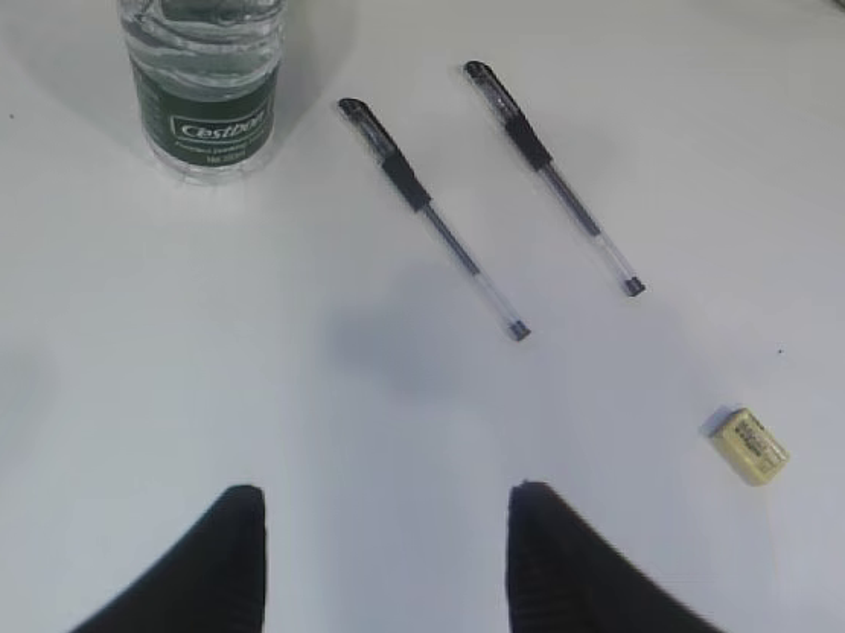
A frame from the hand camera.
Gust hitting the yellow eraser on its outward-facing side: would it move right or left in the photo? left
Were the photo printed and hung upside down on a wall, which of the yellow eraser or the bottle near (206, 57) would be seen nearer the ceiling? the yellow eraser
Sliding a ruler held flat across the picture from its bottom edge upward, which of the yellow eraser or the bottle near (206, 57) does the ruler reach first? the yellow eraser
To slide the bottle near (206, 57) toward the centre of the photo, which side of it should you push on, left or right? left
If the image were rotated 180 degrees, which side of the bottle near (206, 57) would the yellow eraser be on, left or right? left
